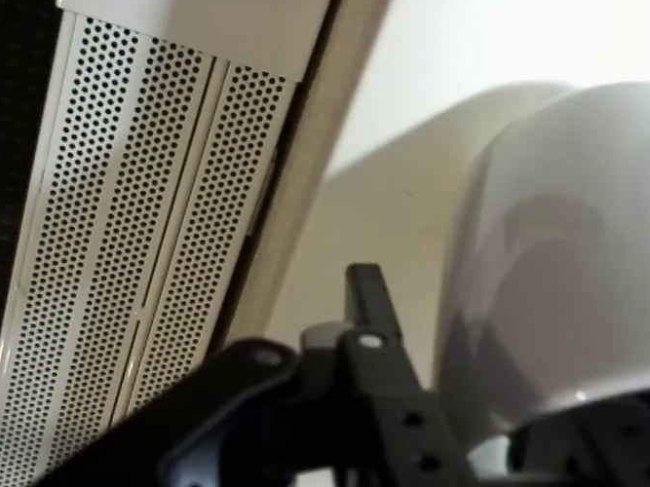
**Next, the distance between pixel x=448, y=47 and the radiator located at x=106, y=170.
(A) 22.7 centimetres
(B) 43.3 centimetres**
A

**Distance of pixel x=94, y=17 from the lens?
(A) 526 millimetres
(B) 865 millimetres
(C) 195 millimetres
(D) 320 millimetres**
D

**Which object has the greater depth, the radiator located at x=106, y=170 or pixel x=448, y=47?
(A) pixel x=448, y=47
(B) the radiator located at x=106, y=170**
B

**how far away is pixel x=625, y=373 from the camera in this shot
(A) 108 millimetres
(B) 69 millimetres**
A

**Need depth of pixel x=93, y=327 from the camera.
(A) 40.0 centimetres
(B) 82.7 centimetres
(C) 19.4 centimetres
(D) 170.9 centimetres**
A

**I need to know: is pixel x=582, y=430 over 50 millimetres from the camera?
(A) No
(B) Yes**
B

